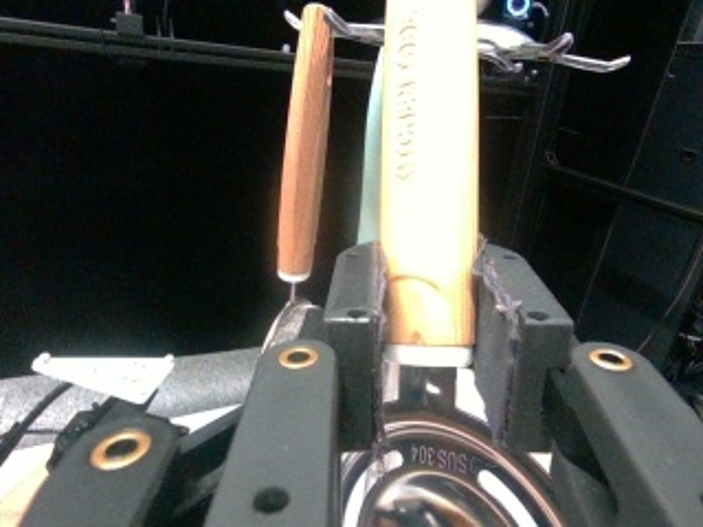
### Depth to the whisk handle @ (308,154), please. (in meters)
About 0.209m

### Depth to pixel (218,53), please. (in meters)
About 1.037m

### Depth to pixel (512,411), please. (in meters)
About 0.076m

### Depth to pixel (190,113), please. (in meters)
About 1.092m

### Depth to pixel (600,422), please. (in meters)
About 0.058m

